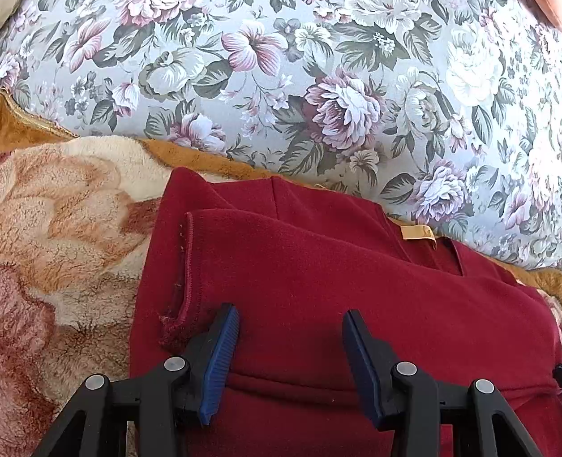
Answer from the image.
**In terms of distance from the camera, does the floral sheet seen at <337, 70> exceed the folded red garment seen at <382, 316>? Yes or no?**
yes

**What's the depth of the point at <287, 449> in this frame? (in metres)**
approx. 0.078 metres

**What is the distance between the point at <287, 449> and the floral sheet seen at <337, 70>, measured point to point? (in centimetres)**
approx. 29.5 centimetres

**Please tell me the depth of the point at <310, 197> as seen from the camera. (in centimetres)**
approx. 22.5 centimetres

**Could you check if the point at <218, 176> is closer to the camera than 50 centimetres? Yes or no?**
yes

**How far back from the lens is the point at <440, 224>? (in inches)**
approx. 12.0 inches

